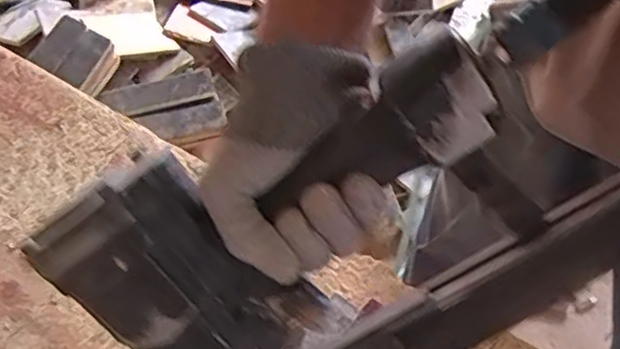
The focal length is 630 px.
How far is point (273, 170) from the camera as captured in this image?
1.099ft

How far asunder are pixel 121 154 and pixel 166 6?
42.89 inches

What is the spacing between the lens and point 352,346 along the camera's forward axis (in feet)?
1.270

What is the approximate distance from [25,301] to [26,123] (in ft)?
0.770

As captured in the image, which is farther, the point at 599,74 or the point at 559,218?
the point at 599,74

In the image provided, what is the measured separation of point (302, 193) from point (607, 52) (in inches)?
8.96

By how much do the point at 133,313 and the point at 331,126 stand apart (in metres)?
0.149

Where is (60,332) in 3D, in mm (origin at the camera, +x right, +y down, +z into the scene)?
(-240, 152, 596)

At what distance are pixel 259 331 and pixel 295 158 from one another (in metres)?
0.107

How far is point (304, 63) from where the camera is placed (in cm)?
33.2

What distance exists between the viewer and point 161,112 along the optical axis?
140.4 centimetres

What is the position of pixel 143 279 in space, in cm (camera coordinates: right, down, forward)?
(-9.0, 5.7, 33.8)

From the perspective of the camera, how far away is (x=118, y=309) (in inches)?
13.50

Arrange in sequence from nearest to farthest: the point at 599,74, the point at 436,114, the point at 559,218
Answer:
the point at 436,114, the point at 559,218, the point at 599,74

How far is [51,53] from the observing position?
51.72 inches

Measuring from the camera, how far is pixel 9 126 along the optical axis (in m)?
0.744

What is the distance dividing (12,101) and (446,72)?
626 mm

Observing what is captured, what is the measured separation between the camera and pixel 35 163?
2.343 feet

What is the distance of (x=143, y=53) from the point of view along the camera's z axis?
155.5cm

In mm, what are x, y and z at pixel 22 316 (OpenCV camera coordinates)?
(-280, 139, 605)

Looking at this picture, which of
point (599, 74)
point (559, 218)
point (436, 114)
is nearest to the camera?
point (436, 114)
